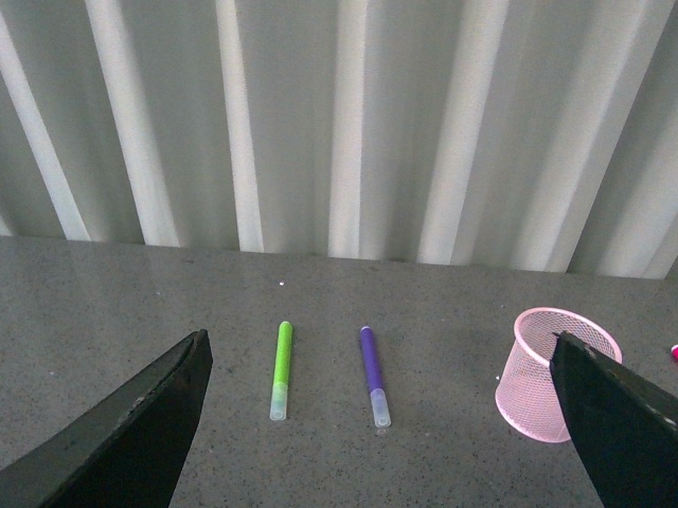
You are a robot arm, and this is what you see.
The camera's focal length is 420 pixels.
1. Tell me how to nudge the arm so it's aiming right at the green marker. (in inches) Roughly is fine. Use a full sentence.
The alignment correction needed for the green marker in the gripper's frame is 3 inches left and 10 inches down.
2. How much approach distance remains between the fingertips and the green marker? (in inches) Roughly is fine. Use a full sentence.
For the fingertips to be even with the green marker, the arm must advance 10 inches.
